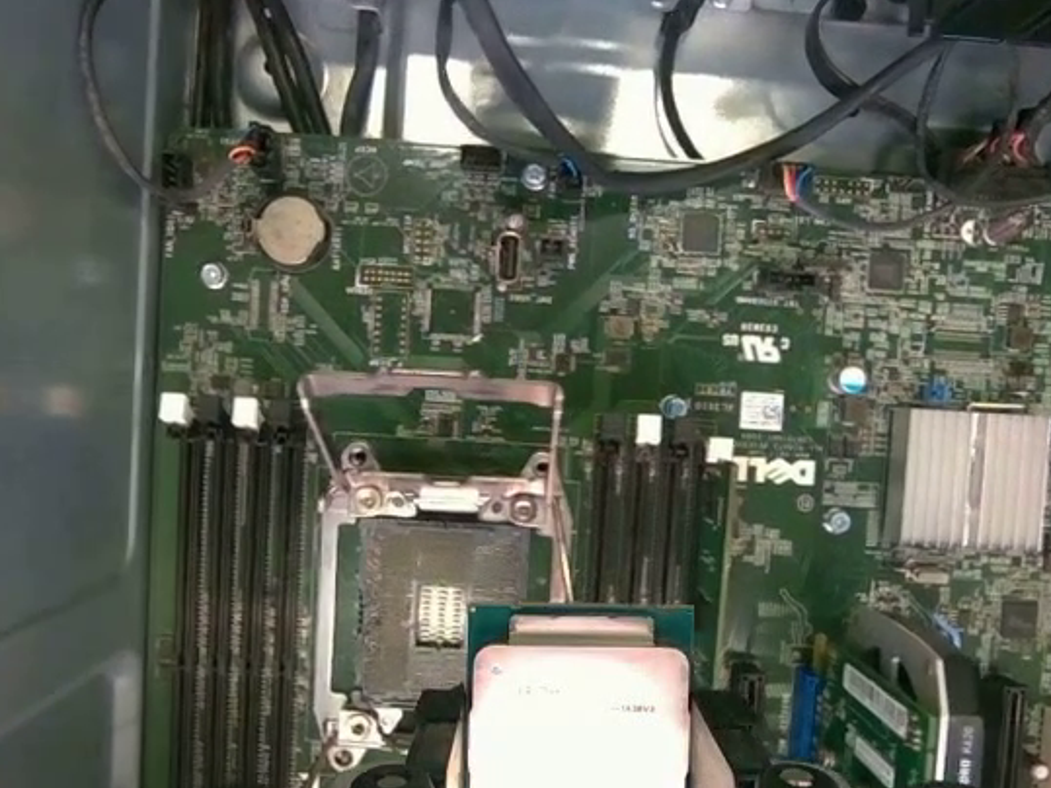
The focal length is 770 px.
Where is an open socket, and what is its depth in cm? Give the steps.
Position in the image: (433, 607)
Endpoints: (318, 571), (568, 560)
Apparent size = sqrt((568 - 318)^2 + (571 - 560)^2) = 250 px
Physical size ≈ 7.7 cm
Depth = focal length * physical size / apparent size = 770 * 7.7 / 250 = 23.7 cm
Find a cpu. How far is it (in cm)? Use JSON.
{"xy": [578, 749], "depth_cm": 14.5}
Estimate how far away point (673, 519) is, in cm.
23.6
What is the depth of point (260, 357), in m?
0.236
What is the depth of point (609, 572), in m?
0.239
